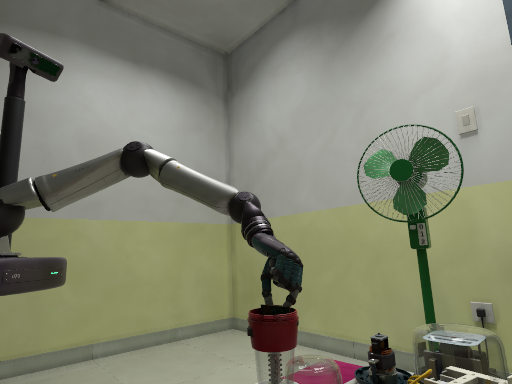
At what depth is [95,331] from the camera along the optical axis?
7.046 ft

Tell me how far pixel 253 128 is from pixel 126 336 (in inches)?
73.97

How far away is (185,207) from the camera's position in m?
2.72

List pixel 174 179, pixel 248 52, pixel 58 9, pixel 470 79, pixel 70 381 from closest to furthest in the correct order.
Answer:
pixel 174 179 < pixel 470 79 < pixel 70 381 < pixel 58 9 < pixel 248 52

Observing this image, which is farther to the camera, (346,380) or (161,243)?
(161,243)

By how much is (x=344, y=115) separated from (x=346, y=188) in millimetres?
481

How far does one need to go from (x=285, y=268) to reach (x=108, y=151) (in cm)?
216.2

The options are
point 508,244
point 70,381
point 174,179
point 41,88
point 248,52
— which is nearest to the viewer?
point 174,179

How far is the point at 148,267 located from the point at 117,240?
1.002 ft

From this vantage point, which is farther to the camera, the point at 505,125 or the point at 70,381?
the point at 70,381

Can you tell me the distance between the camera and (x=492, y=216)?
1.48 meters

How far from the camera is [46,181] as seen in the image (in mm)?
786

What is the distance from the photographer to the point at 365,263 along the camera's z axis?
1932 mm

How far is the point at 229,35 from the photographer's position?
3.01 meters

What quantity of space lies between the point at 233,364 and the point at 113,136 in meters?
1.77

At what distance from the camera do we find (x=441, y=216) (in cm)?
163.8

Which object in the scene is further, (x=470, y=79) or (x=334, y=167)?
(x=334, y=167)

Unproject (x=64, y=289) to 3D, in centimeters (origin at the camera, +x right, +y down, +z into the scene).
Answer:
(-121.1, 61.7, 207.5)

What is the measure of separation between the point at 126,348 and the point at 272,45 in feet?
8.46

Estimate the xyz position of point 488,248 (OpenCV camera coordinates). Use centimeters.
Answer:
(104.6, 25.4, 147.6)

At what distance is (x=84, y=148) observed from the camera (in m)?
2.29

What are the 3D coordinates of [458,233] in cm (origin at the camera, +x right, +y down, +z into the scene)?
(97.1, 19.9, 157.4)

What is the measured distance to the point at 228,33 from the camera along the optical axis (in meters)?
2.98
